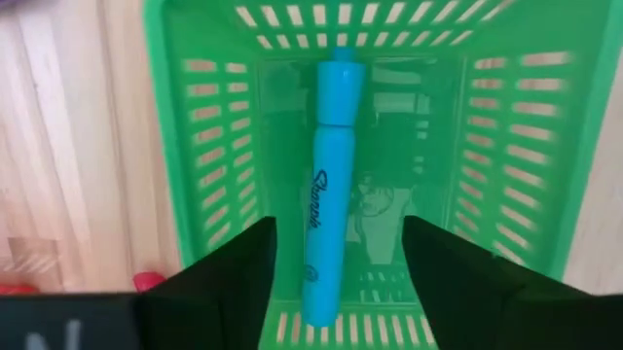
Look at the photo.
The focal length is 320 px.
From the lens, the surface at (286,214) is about 15.1 cm away.
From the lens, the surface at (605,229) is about 14.9 cm away.
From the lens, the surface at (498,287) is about 6.1 cm away.
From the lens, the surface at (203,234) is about 10.0 cm away.
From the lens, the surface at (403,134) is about 13.8 cm away.
